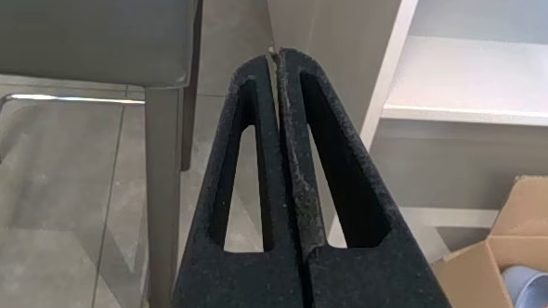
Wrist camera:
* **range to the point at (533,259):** 1.00 meters.
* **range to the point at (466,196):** 1.20 meters.
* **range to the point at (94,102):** 1.41 meters.
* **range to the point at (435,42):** 0.90 meters.
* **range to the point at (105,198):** 1.20 meters.
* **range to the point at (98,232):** 1.14 meters.
